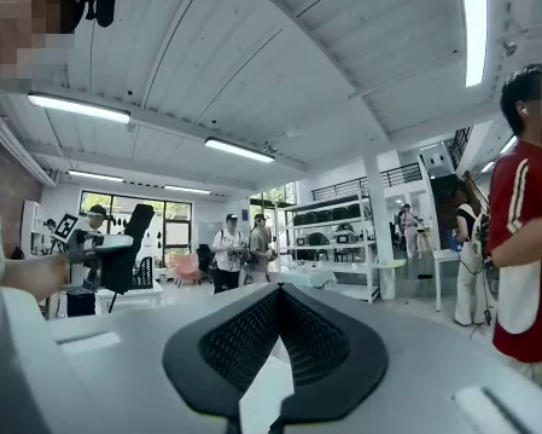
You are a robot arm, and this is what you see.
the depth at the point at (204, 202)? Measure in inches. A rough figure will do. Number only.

227

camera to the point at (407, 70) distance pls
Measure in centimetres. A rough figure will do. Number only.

132

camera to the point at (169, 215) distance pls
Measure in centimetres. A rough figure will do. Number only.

548

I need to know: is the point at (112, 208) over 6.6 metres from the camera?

no

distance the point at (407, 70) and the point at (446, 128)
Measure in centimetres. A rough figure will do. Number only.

153

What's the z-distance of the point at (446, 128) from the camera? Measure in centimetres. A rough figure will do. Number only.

201

